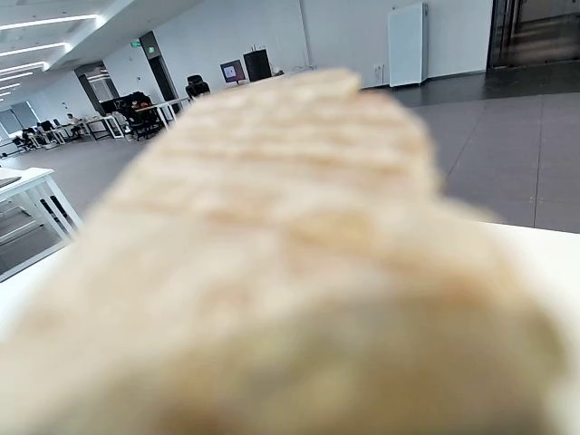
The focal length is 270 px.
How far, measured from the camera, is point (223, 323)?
4.9cm

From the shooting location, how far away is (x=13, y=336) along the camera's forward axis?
61 millimetres

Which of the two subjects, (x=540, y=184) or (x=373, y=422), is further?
(x=540, y=184)

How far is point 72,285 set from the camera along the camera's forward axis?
0.066 meters

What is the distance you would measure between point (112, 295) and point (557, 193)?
1.945 metres

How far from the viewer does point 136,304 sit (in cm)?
6.3

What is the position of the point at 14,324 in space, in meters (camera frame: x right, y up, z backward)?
(-0.063, -0.021, -0.063)

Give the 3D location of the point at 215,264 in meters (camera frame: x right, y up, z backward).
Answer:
(-0.018, -0.007, -0.066)

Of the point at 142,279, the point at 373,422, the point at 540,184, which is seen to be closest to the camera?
the point at 373,422

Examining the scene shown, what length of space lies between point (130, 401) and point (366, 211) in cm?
6.0

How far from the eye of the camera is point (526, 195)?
1.427 m

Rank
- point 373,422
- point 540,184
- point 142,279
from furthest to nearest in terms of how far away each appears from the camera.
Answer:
point 540,184 > point 142,279 > point 373,422

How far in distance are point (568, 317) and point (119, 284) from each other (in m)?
0.343

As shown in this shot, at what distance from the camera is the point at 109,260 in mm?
69

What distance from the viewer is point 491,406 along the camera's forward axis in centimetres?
6.0

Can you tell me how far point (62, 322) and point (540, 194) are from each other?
75.46 inches

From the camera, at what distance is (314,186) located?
0.057 meters

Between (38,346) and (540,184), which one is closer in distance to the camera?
(38,346)

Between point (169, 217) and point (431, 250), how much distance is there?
66 mm

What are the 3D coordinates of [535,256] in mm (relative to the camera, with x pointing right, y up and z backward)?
(275, -24, -307)

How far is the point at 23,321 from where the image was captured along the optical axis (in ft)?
0.209

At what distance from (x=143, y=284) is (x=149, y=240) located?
0.040ft
